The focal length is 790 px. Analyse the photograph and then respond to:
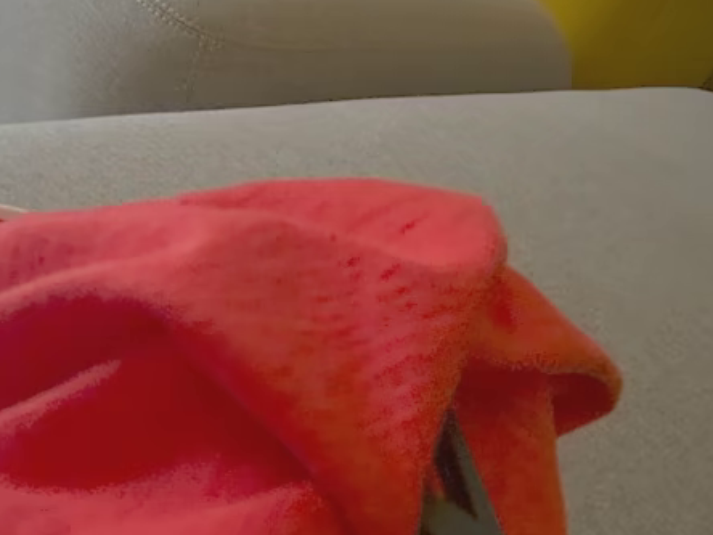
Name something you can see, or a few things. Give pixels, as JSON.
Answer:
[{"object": "red garment", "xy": [187, 368]}]

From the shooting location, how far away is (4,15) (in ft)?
2.096

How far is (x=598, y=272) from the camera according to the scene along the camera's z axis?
37.4 centimetres

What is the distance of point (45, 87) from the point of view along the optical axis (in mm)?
611

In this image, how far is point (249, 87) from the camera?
544 mm

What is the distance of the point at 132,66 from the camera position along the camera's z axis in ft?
1.751
